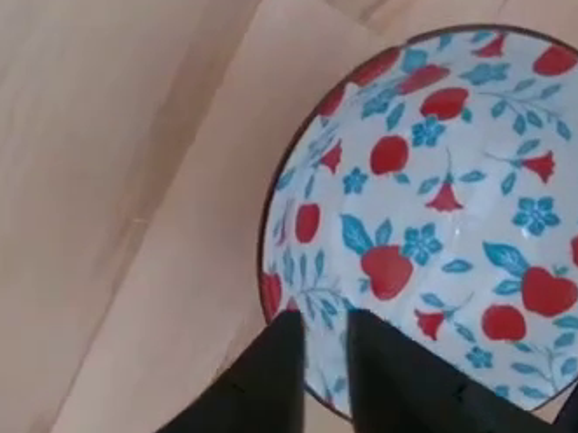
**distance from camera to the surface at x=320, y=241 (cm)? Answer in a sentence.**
Looking through the camera, the surface at x=320, y=241 is about 19.1 centimeters away.

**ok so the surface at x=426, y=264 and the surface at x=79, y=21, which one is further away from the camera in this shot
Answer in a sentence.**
Ranking the surface at x=426, y=264 and the surface at x=79, y=21 by depth, the farther comes out as the surface at x=426, y=264.

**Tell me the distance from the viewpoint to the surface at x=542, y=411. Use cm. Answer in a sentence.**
The surface at x=542, y=411 has a depth from the camera of 24.5 centimeters.

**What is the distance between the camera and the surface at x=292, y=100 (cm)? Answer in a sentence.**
The z-distance from the camera to the surface at x=292, y=100 is 19.5 centimeters.

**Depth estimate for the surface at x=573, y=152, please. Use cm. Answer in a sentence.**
The surface at x=573, y=152 has a depth from the camera of 17.9 centimeters.

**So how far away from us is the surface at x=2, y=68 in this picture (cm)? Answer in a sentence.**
The range from the camera to the surface at x=2, y=68 is 17.5 centimeters.

